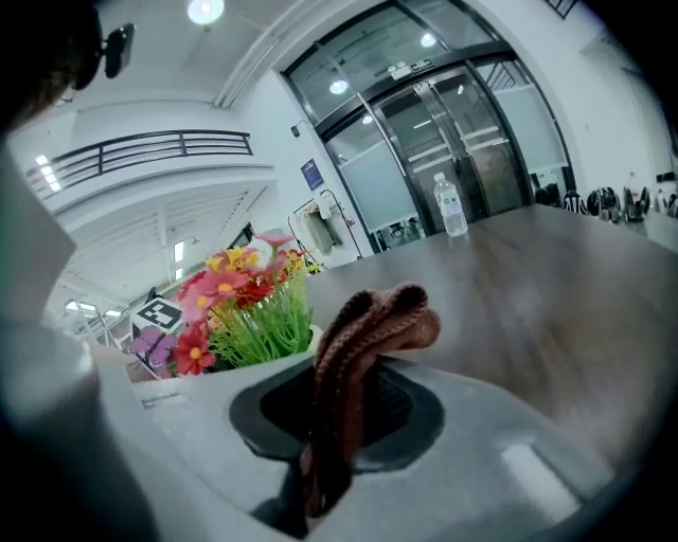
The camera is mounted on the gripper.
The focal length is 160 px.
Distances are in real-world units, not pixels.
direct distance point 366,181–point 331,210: 2.4 feet
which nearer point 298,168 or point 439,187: Point 439,187
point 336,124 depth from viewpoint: 6.6 feet
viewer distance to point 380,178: 7.2 feet
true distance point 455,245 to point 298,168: 9.1 feet
